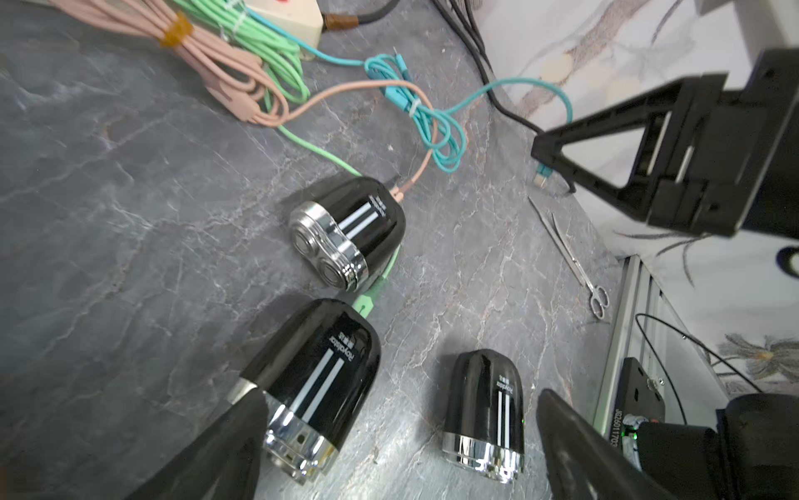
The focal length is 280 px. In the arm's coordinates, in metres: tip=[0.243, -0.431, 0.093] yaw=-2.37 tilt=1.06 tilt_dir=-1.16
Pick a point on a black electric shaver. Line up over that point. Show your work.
Black electric shaver: pixel (314, 367)
Going straight down, the gripper lands at: (352, 404)
Gap right in the image: about -0.020 m
Gap up in the image: about 0.014 m
Image right, in the arm's axes = (cos(yaw), sin(yaw)) = (cos(-2.37), sin(-2.37)) = (-0.717, -0.697)
Image up, in the arm's axes = (-sin(yaw), cos(yaw)) = (0.697, -0.717)
Move = gap right * image right + gap up * image up = -0.020 * (-0.717, -0.697) + 0.014 * (0.697, -0.717) = (0.024, 0.004) m
Goal = tip + move = (0.243, -0.431) + (0.024, 0.004) = (0.267, -0.427) m
Distance to move = sqrt(0.024^2 + 0.004^2) = 0.024 m
Lined up to begin with (within 0.02 m)? 0.024 >= 0.02, so no
